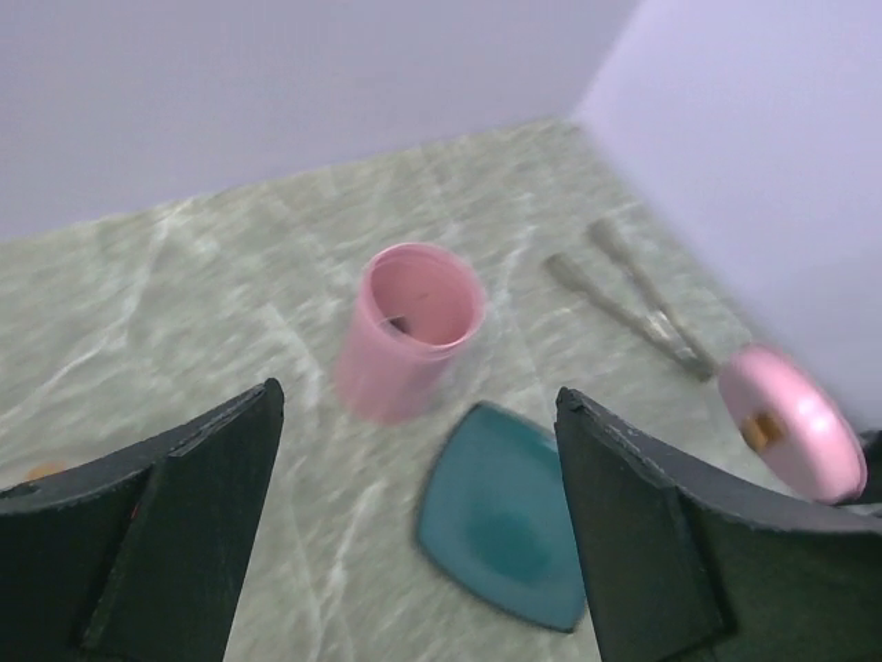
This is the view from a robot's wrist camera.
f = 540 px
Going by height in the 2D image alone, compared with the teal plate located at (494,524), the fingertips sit higher.
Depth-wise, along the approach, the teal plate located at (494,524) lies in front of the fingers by 0.105 meters.
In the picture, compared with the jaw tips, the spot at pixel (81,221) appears higher.
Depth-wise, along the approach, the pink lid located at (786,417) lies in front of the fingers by 0.086 meters.
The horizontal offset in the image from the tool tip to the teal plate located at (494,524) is 0.056 meters right.
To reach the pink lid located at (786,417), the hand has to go right.
